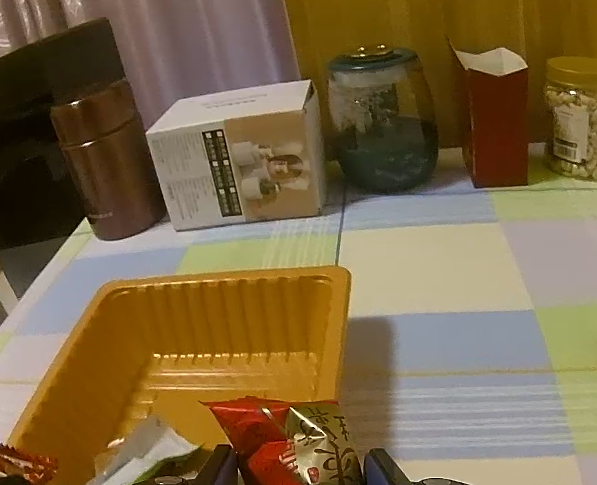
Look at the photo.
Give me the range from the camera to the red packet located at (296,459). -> Somewhere near 12.5cm.
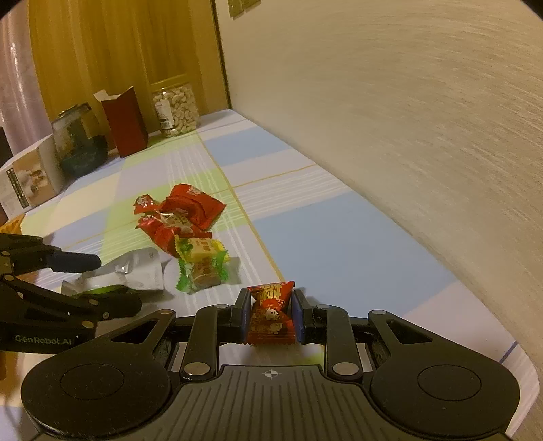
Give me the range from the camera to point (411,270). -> Somewhere near 17.8cm.
